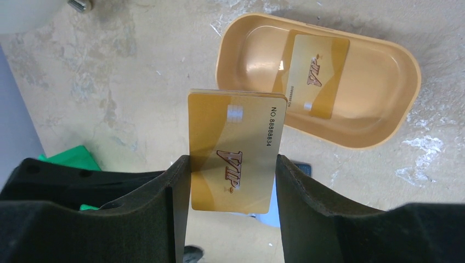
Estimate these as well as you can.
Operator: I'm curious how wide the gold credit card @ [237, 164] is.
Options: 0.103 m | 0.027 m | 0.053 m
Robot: 0.053 m
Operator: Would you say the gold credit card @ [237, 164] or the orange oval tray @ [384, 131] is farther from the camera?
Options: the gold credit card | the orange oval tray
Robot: the orange oval tray
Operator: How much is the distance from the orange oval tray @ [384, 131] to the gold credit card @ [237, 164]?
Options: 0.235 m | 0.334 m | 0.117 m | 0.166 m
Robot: 0.166 m
